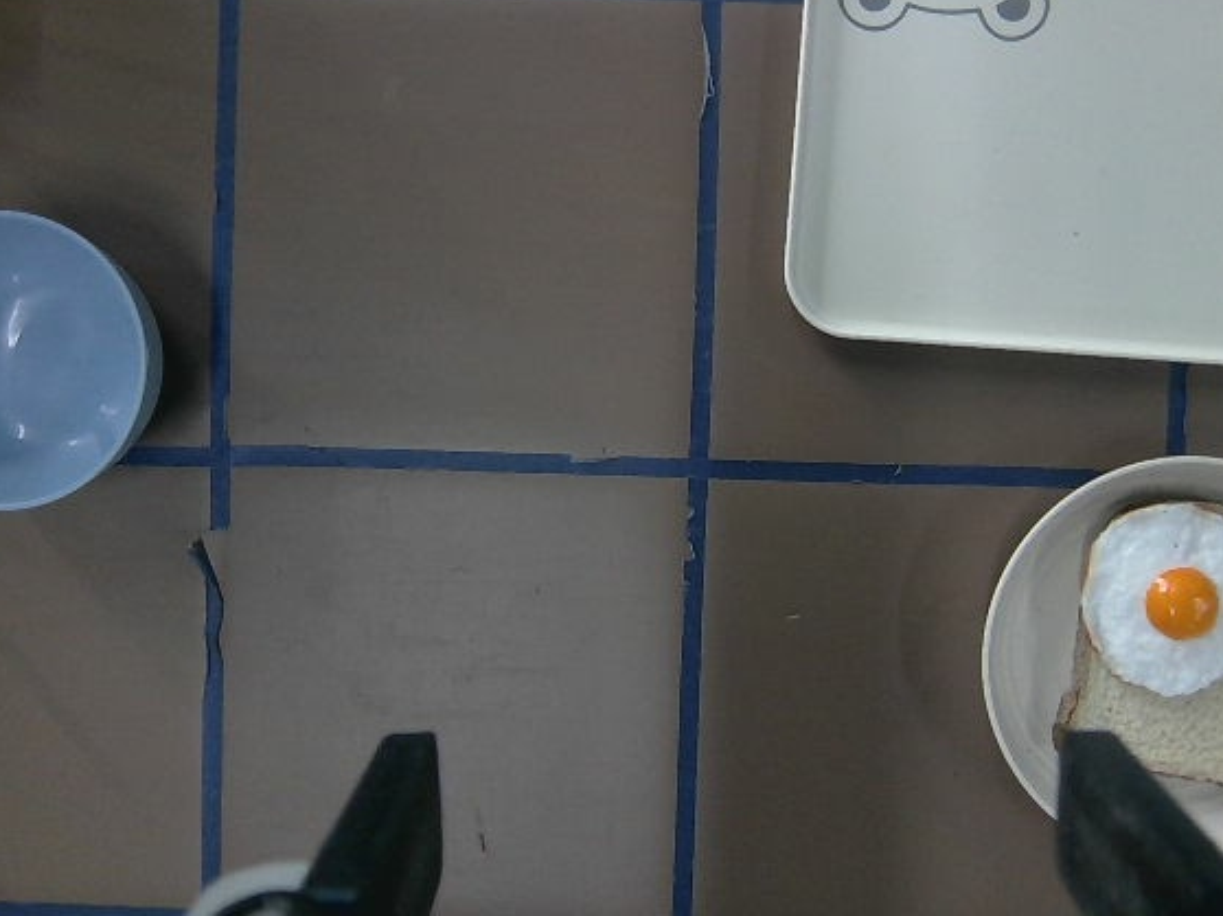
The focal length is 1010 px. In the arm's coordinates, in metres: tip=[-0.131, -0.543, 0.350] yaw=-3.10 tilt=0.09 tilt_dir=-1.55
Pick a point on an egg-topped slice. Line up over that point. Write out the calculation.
Egg-topped slice: at (1178, 581)
Spot straight below the gripper: (685, 494)
Error right in the image ≈ 0.234 m
Error up in the image ≈ -0.040 m
Image right, in the arm's axes = (cos(yaw), sin(yaw)) = (cos(-3.10), sin(-3.10)) = (-0.999, -0.042)
Image up, in the arm's axes = (-sin(yaw), cos(yaw)) = (0.042, -0.999)
Move = error right × image right + error up × image up = 0.234 × (-0.999, -0.042) + (-0.040) × (0.042, -0.999) = (-0.235, 0.030) m
Goal = tip + move = (-0.131, -0.543) + (-0.235, 0.030) = (-0.366, -0.513) m
Distance to move = √((-0.235)² + 0.030²) = 0.237 m
Lined up already (within 0.02 m)? 0.237 ≥ 0.02, so no
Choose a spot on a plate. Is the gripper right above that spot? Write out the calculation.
Plate: at (1029, 643)
Spot straight below the gripper: (685, 494)
Error right in the image ≈ 0.170 m
Error up in the image ≈ -0.074 m
Image right, in the arm's axes = (cos(yaw), sin(yaw)) = (cos(-3.10), sin(-3.10)) = (-0.999, -0.042)
Image up, in the arm's axes = (-sin(yaw), cos(yaw)) = (0.042, -0.999)
Move = error right × image right + error up × image up = 0.170 × (-0.999, -0.042) + (-0.074) × (0.042, -0.999) = (-0.173, 0.067) m
Goal = tip + move = (-0.131, -0.543) + (-0.173, 0.067) = (-0.304, -0.476) m
Distance to move = √((-0.173)² + 0.067²) = 0.186 m
Lined up (within 0.02 m)? 0.186 ≥ 0.02, so no
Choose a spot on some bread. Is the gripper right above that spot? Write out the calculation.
Bread: at (1217, 735)
Spot straight below the gripper: (685, 494)
Error right in the image ≈ 0.259 m
Error up in the image ≈ -0.118 m
Image right, in the arm's axes = (cos(yaw), sin(yaw)) = (cos(-3.10), sin(-3.10)) = (-0.999, -0.042)
Image up, in the arm's axes = (-sin(yaw), cos(yaw)) = (0.042, -0.999)
Move = error right × image right + error up × image up = 0.259 × (-0.999, -0.042) + (-0.118) × (0.042, -0.999) = (-0.264, 0.107) m
Goal = tip + move = (-0.131, -0.543) + (-0.264, 0.107) = (-0.395, -0.436) m
Distance to move = √((-0.264)² + 0.107²) = 0.285 m
Lined up (within 0.02 m)? 0.285 ≥ 0.02, so no
